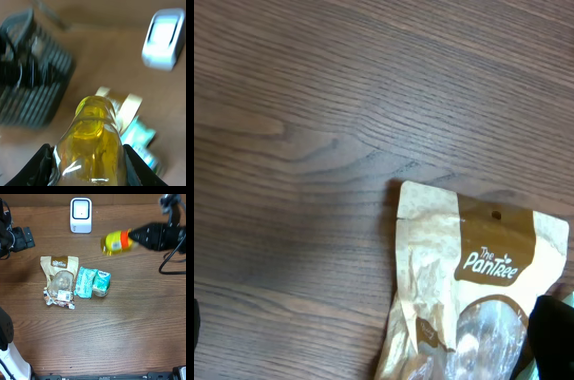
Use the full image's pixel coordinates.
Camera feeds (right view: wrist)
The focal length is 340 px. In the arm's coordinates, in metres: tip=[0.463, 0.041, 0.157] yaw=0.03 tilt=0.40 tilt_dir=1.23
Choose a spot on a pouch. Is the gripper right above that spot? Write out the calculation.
Pouch: pixel (474, 276)
Going straight down, the gripper lands at: (324, 217)
Error right in the image ≈ 0.103 m
Error up in the image ≈ -0.038 m
Image right, in the arm's axes = (cos(yaw), sin(yaw)) = (cos(0.03), sin(0.03)) = (1.000, 0.030)
Image up, in the arm's axes = (-sin(yaw), cos(yaw)) = (-0.030, 1.000)
Move = error right × image right + error up × image up = 0.103 × (1.000, 0.030) + (-0.038) × (-0.030, 1.000) = (0.104, -0.035) m
Target = tip + move = (0.463, 0.041) + (0.104, -0.035) = (0.567, 0.006) m
Distance to move = √(0.104² + (-0.035)²) = 0.110 m
Lined up (within 0.02 m)? 0.110 ≥ 0.02, so no
